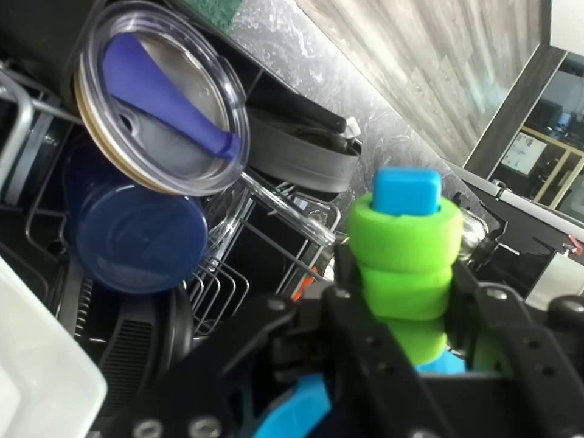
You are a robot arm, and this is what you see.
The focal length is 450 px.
As for the white tray @ (6, 359) and the purple strip @ (170, 100), the farther away is the purple strip.
From the lens, the spot at (474, 66) is about 3762 mm away.
Comparing how far the dark blue cup @ (140, 239) and the spot at (452, 232) are from the camera, the farther is the dark blue cup @ (140, 239).
